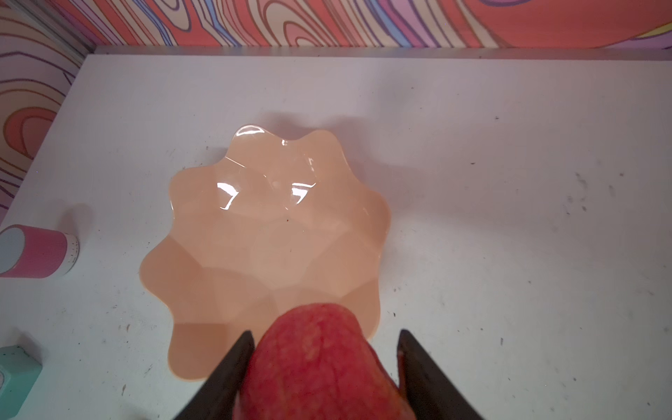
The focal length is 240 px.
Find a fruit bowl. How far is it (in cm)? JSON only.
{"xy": [274, 241], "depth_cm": 29.0}
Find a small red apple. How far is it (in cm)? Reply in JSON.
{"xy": [316, 375], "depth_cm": 6.3}
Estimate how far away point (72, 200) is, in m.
0.37
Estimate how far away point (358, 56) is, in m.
0.36
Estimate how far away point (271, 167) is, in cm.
28.7
